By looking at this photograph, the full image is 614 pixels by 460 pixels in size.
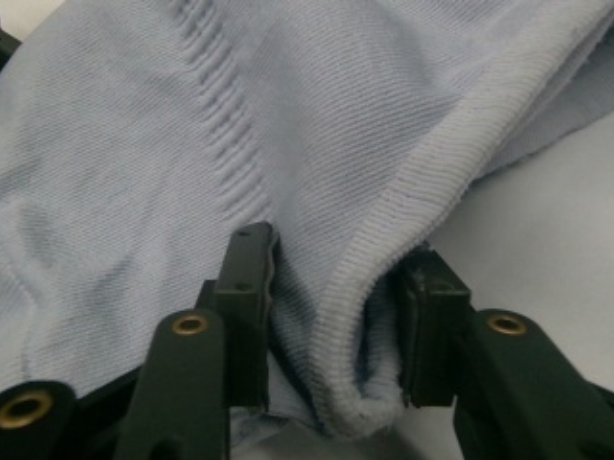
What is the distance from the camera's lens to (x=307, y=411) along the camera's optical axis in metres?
0.086

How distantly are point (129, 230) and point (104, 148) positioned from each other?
1.18 inches

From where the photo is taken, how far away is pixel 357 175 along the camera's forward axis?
89 mm

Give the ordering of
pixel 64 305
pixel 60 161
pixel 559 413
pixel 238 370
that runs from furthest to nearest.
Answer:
pixel 60 161 > pixel 64 305 > pixel 238 370 > pixel 559 413

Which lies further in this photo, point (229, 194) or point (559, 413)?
point (229, 194)

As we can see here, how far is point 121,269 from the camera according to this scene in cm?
10.7

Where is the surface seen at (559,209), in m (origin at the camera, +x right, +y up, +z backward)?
(0.069, 0.006, -0.118)

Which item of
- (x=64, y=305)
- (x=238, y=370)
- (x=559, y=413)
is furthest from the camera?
(x=64, y=305)

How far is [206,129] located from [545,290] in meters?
0.100

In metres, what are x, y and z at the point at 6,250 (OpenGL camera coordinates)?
(-0.081, -0.005, -0.108)

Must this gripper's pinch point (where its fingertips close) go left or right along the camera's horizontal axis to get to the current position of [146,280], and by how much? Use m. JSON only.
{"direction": "left", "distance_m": 0.044}

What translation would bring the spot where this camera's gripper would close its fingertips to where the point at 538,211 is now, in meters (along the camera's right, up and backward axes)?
(0.061, 0.012, -0.006)

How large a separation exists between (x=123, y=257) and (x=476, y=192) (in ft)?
0.335

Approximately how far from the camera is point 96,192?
0.119 m

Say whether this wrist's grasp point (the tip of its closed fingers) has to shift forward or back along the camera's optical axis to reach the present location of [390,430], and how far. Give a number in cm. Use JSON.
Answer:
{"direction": "back", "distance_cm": 2.9}

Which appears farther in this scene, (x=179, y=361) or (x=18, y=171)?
(x=18, y=171)

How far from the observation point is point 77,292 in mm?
102

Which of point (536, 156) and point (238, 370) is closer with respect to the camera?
point (238, 370)

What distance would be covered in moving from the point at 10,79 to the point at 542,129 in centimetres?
17.2

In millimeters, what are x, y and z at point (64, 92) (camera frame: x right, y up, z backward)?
(-79, 44, -131)

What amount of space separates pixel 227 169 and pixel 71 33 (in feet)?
0.250

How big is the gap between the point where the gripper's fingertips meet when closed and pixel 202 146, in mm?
45

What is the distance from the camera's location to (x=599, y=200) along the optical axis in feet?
0.386

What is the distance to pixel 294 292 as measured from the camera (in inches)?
3.55

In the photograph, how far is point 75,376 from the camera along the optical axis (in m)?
0.092

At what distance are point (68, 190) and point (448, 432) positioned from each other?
4.66 inches

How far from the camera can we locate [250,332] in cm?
7.2
